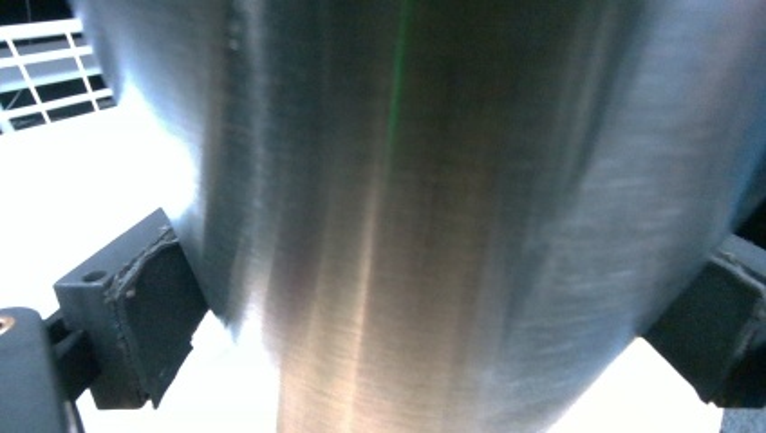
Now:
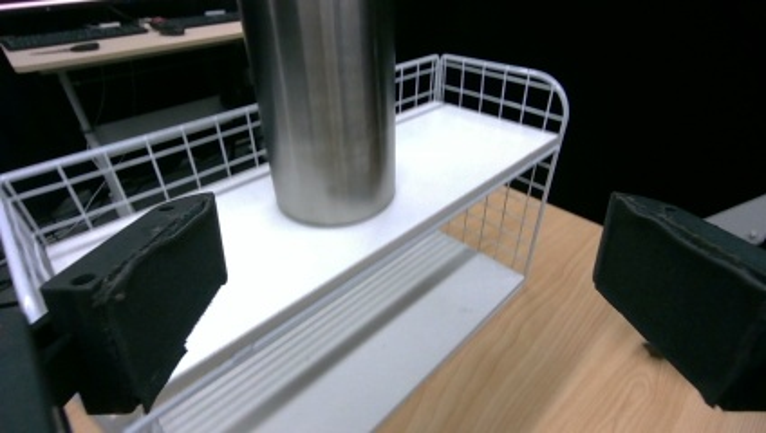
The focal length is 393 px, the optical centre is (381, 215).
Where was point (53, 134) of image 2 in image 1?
out of view
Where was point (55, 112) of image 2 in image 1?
out of view
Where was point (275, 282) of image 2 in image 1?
hidden
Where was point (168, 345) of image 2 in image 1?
on the gripper
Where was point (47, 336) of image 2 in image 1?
on the gripper
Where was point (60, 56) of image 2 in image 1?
out of view
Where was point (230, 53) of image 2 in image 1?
out of view
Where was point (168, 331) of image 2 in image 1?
on the gripper
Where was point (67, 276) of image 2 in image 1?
on the gripper
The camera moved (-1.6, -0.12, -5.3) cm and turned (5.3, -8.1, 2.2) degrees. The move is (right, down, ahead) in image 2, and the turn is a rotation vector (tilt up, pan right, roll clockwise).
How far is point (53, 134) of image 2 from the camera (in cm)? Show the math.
Same point in image 1: out of view, so can't triangulate
Depth ≈ 175.2 cm
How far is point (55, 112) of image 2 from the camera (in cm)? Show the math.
Same point in image 1: out of view, so can't triangulate
Depth ≈ 173.1 cm
